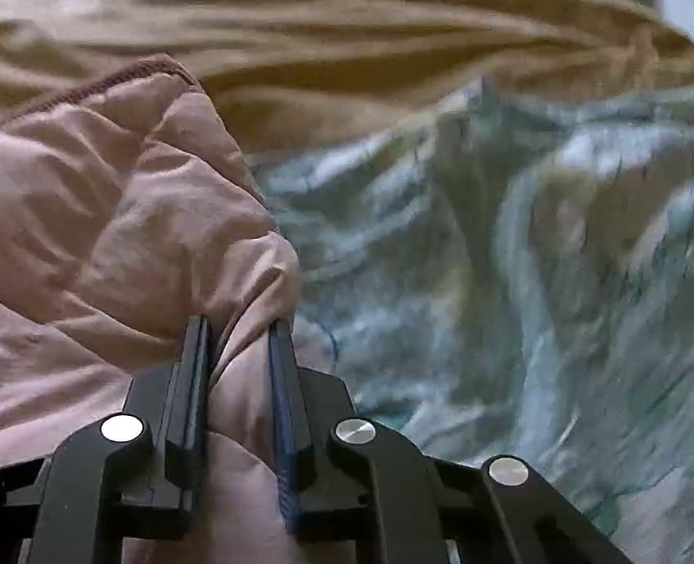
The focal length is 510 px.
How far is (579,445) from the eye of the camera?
154 millimetres

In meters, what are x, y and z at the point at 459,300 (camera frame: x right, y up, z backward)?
(0.043, -0.007, -0.188)

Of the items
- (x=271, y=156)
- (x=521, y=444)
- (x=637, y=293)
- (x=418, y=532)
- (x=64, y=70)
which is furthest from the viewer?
(x=64, y=70)

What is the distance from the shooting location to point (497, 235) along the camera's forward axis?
201mm

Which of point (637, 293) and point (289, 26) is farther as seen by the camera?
point (289, 26)

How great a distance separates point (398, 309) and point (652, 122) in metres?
0.216

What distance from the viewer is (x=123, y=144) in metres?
0.128

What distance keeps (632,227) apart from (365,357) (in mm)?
145

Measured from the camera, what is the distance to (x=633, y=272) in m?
0.207

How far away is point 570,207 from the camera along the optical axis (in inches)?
8.28

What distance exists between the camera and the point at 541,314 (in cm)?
18.0

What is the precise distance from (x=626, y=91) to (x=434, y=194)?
8.01 inches

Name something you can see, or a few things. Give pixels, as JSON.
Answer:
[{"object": "stitched hem", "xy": [46, 113]}]

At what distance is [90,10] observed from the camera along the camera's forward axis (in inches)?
13.41

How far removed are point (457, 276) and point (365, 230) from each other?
1.72 inches

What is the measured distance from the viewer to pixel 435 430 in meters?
0.169

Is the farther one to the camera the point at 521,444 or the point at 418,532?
the point at 521,444

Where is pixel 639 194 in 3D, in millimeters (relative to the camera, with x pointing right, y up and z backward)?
(153, 37, -225)
